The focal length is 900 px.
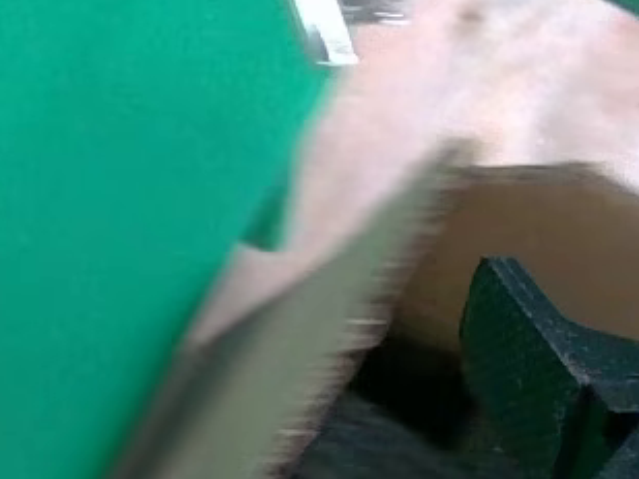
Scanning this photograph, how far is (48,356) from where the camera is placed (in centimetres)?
40.8

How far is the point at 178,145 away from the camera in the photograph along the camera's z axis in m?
0.439

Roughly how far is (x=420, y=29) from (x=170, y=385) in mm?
216

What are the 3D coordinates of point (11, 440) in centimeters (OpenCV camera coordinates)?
(-14.0, 9.3, 39.6)

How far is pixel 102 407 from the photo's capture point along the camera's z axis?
1.350ft

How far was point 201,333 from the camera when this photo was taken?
0.427 metres

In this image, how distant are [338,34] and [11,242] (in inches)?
7.62

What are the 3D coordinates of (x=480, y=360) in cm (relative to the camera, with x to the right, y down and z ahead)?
(2.4, 1.9, 15.1)

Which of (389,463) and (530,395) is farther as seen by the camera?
(389,463)

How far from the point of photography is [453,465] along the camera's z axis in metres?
0.454

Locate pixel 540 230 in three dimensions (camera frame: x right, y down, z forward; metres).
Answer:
(0.071, -0.003, 0.319)

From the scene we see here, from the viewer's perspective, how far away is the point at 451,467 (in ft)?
1.485

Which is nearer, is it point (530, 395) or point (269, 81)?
point (530, 395)

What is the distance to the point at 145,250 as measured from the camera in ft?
1.400

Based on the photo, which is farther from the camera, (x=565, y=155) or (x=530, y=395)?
(x=565, y=155)

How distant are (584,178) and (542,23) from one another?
21.9 cm

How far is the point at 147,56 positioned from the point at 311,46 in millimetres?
82

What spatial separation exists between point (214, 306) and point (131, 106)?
4.21 inches

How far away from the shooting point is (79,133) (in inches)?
16.95

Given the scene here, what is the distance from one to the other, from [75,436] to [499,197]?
220mm

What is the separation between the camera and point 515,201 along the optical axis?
1.025ft
